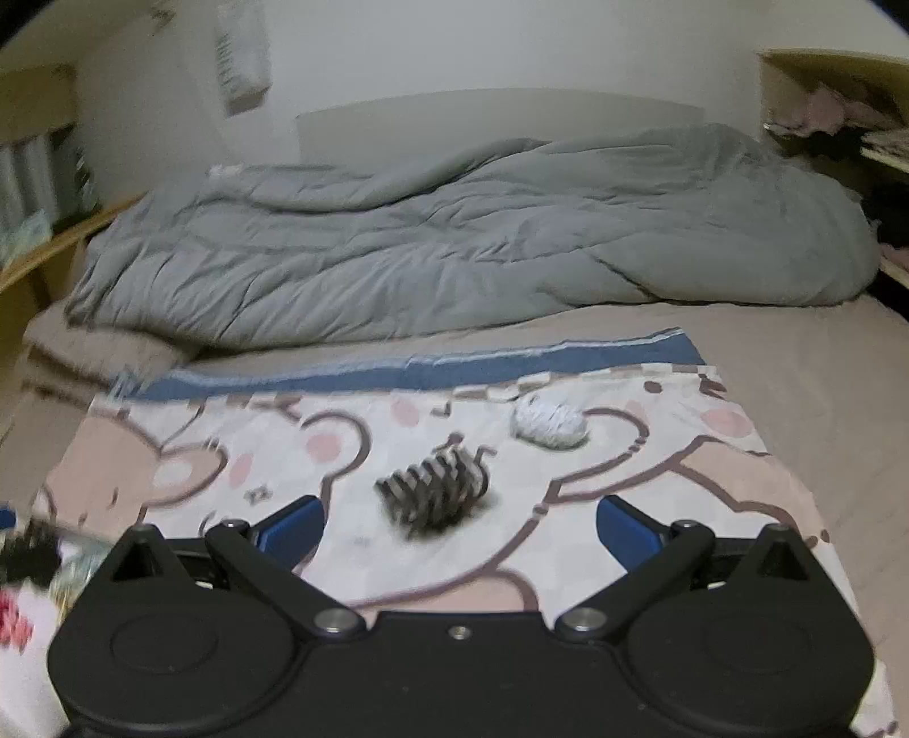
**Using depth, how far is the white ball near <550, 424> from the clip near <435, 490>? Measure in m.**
0.137 m

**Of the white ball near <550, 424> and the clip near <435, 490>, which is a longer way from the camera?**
The white ball

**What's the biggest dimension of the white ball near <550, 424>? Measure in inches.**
3.3 in

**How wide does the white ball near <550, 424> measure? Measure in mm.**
49 mm

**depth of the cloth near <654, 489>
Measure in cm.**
36.4 cm

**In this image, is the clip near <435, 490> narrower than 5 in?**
Yes

